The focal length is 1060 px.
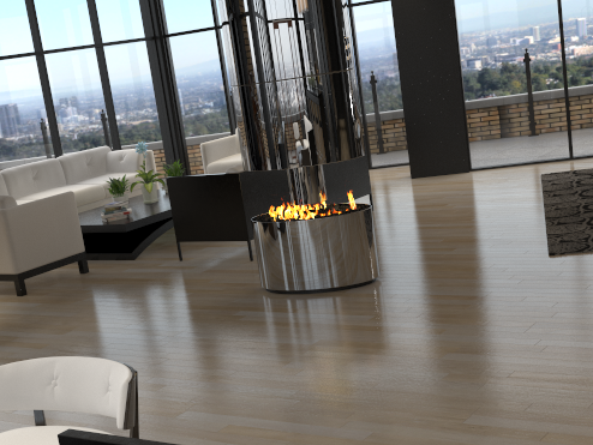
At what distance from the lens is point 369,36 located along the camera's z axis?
13.3 m

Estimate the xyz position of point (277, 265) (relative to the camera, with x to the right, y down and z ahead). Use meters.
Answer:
(-0.13, 0.31, 7.49)

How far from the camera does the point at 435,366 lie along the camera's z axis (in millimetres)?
5489

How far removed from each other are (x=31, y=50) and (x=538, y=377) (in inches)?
340

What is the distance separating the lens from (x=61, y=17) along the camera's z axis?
12568 millimetres

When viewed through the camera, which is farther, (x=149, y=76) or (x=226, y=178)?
(x=149, y=76)

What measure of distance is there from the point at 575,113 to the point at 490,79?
99 cm

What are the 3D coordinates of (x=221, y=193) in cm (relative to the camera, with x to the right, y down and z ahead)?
(-63, -24, 890)

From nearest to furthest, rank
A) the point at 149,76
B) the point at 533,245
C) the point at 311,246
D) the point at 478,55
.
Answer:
the point at 311,246
the point at 533,245
the point at 478,55
the point at 149,76

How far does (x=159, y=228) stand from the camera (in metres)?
9.98

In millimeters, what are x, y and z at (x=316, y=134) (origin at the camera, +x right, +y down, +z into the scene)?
(129, -583, 7205)

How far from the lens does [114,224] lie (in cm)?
968

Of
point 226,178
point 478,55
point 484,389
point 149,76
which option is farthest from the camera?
point 149,76

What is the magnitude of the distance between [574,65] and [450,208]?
279 centimetres

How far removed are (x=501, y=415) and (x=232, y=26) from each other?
364cm

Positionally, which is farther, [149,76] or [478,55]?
[149,76]

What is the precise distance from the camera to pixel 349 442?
15.1 ft

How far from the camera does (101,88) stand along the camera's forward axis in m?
13.1

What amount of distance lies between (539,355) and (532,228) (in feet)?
10.7

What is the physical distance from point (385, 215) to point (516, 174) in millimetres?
2035

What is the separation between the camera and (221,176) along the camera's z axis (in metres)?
8.87

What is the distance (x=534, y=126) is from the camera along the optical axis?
472 inches

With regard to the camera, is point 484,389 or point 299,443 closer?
point 299,443
